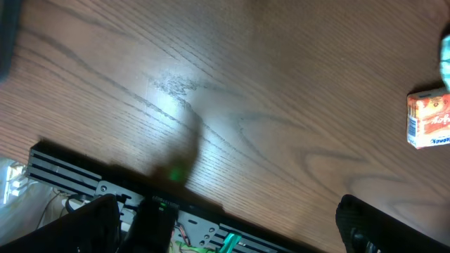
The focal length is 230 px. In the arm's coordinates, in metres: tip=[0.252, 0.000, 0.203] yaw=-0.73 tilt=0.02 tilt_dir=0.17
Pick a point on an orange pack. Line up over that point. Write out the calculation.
Orange pack: at (429, 105)
Where the gripper would land: (224, 80)
Gap right in the image ≈ 0.251 m
Gap up in the image ≈ -0.021 m
Image right, in the arm's axes = (cos(yaw), sin(yaw)) = (cos(-0.73), sin(-0.73)) = (0.745, -0.667)
Image up, in the arm's axes = (-sin(yaw), cos(yaw)) = (0.667, 0.745)
Move = gap right · image right + gap up · image up = 0.251 · (0.745, -0.667) + (-0.021) · (0.667, 0.745) = (0.173, -0.183) m
Target = tip + move = (0.252, 0.000) + (0.173, -0.183) = (0.425, -0.183) m
Length of the move = √(0.173² + (-0.183)²) = 0.252 m
Lined up before moving (within 0.02 m)? 0.252 ≥ 0.02, so no
